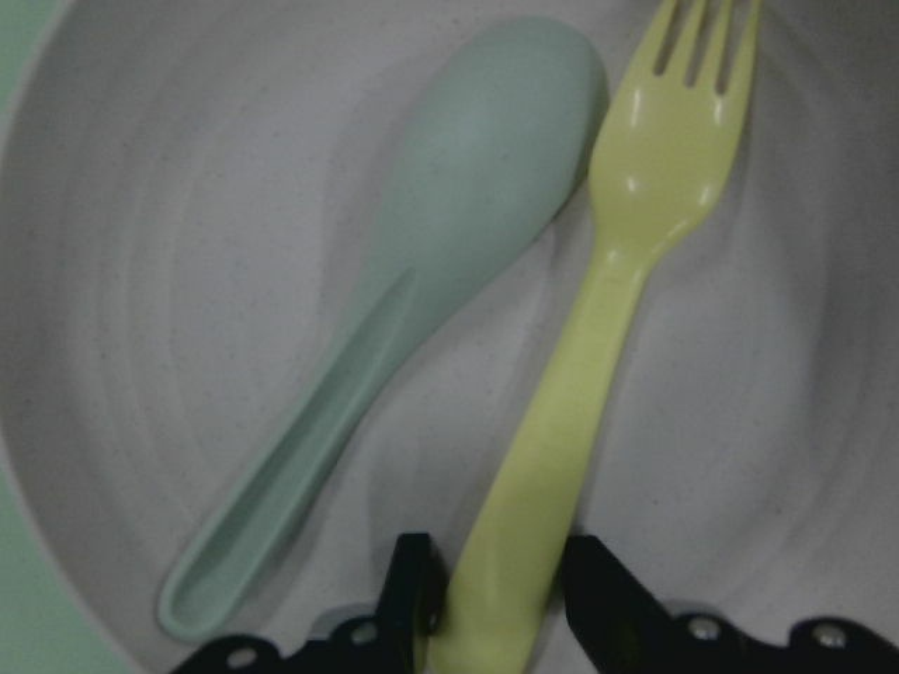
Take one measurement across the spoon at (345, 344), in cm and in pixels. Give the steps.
True size ≈ 15.2 cm
Edges: (161, 590), (578, 34)
Size in pixels = √((578 − 161)² + (590 − 34)²) = 695 px
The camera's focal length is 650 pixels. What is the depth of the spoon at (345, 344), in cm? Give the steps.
Distance from the camera = focal length × true size / size in pixels = 650 × 15.2 / 695 = 14.2 cm
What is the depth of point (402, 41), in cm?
14.1
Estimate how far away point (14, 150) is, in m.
0.127
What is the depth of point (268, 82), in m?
0.141
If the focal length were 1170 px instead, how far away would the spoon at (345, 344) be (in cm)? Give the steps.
Distance from the camera = focal length × true size / size in pixels = 1170 × 15.2 / 695 = 25.6 cm
